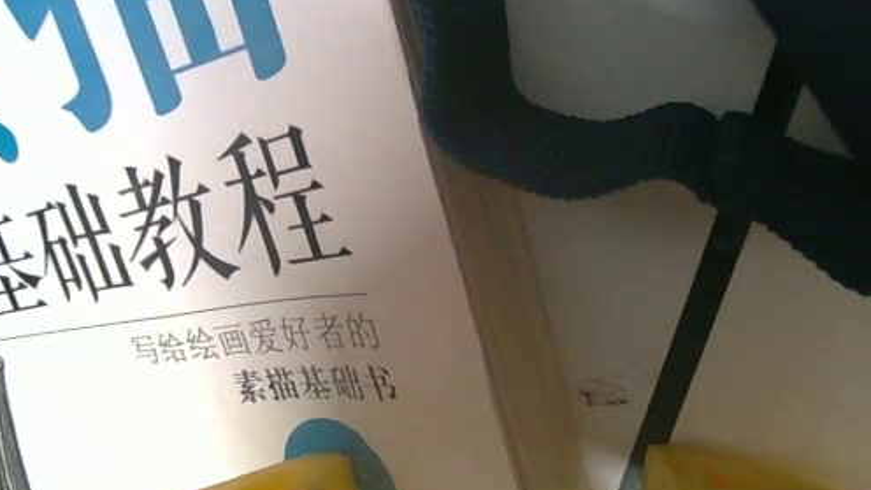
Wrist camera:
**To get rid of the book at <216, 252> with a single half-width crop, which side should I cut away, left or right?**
Left.

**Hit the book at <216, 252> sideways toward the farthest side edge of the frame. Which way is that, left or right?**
Right.

